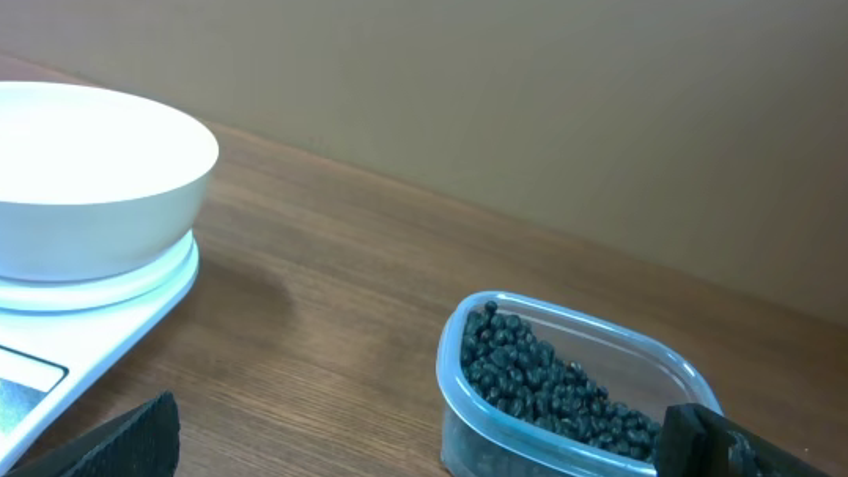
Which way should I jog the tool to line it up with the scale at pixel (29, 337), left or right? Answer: Left, judging by the image.
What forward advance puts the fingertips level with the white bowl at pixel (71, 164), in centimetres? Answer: 27.2 centimetres or so.
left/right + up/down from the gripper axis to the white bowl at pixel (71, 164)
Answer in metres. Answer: It's 0.253 metres to the left and 0.028 metres down in the gripper's frame.
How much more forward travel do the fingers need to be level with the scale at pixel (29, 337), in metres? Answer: The scale at pixel (29, 337): 0.146 metres.
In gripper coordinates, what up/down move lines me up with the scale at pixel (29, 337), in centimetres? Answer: The up/down move of the end effector in its own frame that lines it up with the scale at pixel (29, 337) is 8.5 centimetres down.
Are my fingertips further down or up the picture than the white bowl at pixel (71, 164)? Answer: The fingertips are further down in the picture.
